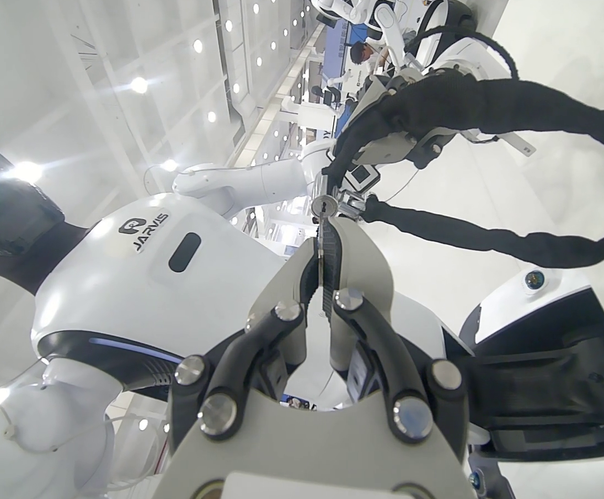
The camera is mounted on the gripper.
Less than 24cm from the camera: is that where the thin metal key at (319,252) is? (Y/N)
Answer:
Y
For this image, determine the depth of the point at (151,452). Answer in centimetres.
Answer:
391
what is distance between the point at (151,452) and the thin metal key at (319,252)
Answer in centimetres.
Answer:
537
